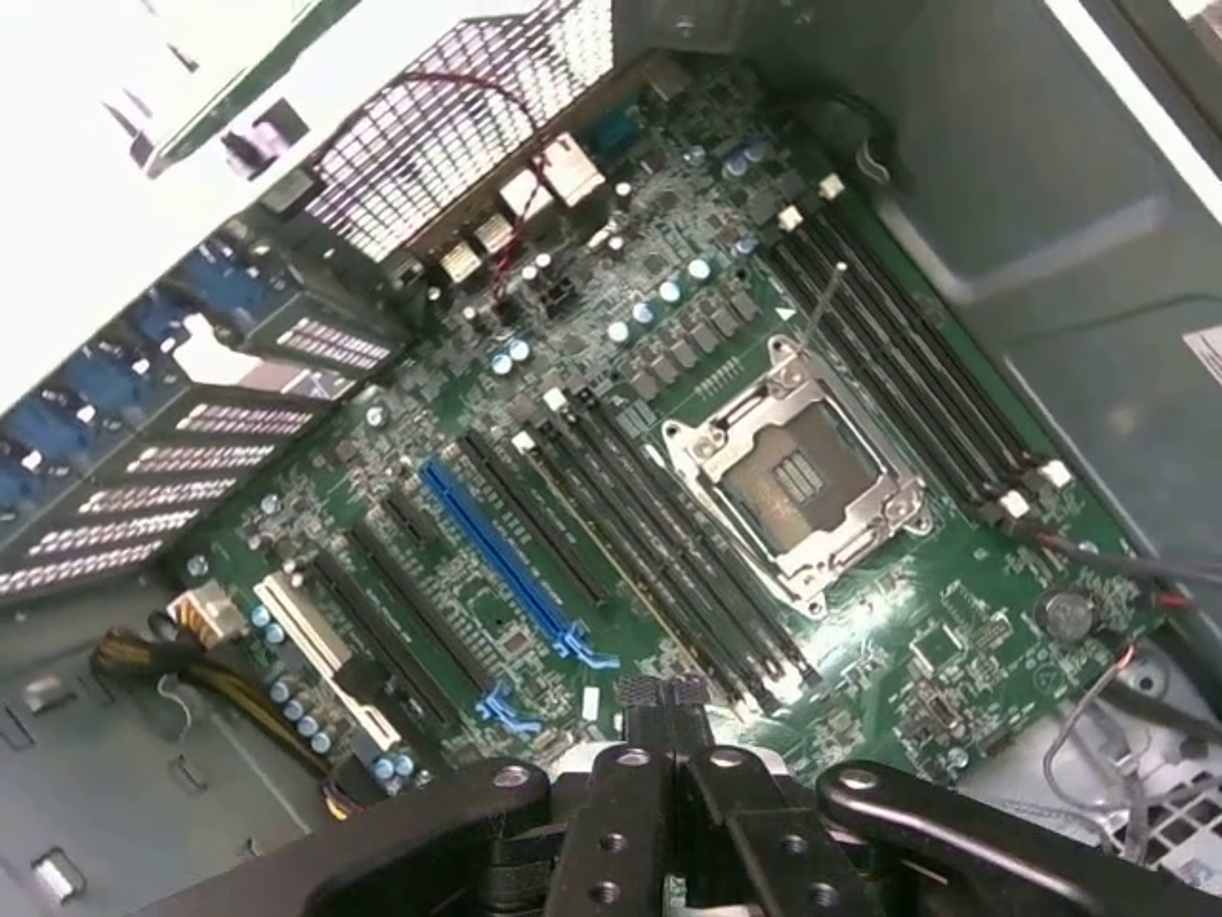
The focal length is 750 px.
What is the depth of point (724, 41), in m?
0.251
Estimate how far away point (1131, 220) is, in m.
0.199
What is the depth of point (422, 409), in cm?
31.6
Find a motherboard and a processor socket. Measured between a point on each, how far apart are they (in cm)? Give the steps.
Motherboard: at (701, 440), depth ≈ 30.6 cm
Processor socket: at (791, 467), depth ≈ 31.1 cm
Gap in the image plane ≈ 3.9 cm
Depth gap = 31.1 − 30.6 = 0.5 cm
Distance = √(gap in the image plane² + depth gap²) = √(3.9² + 0.5²) = 3.9 cm
